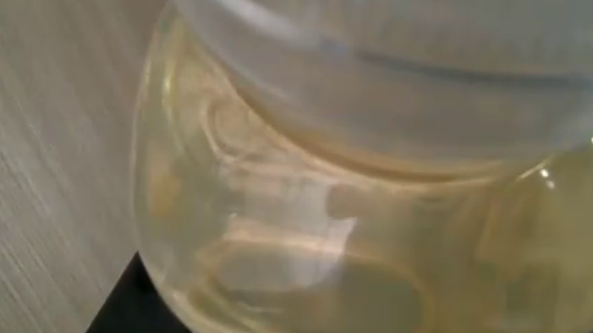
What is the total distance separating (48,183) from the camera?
1.139 ft

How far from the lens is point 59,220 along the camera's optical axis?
34.8cm

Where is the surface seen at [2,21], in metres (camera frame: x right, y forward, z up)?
(-0.226, 0.346, 0.111)

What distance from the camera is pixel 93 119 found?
1.260ft

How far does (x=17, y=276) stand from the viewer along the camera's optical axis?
31.9 cm

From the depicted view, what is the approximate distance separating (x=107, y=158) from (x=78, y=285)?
0.352 ft

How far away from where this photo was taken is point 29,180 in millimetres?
338

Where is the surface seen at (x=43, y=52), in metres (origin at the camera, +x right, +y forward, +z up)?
(-0.204, 0.364, 0.092)

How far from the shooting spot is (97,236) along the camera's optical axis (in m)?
0.367

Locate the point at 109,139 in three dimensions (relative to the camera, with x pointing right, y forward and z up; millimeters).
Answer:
(-162, 391, 23)

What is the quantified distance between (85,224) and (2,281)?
0.070 metres

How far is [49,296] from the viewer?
13.09 inches

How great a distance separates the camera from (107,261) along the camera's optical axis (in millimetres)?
369

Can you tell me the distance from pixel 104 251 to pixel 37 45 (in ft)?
0.574

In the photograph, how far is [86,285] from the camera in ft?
1.160
